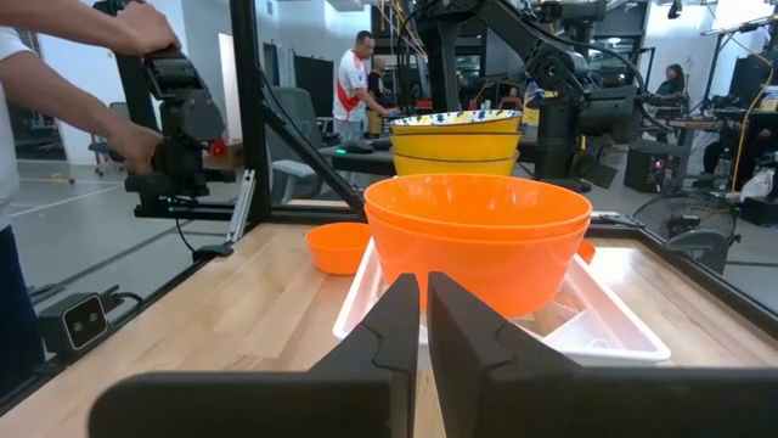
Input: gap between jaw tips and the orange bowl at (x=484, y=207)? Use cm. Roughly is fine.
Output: I estimate 17 cm.
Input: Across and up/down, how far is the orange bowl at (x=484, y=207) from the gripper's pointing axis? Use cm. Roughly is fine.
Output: Go 6 cm right and 3 cm down.
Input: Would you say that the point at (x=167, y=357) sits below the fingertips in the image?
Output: Yes.
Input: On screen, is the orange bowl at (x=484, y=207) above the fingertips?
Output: Yes.
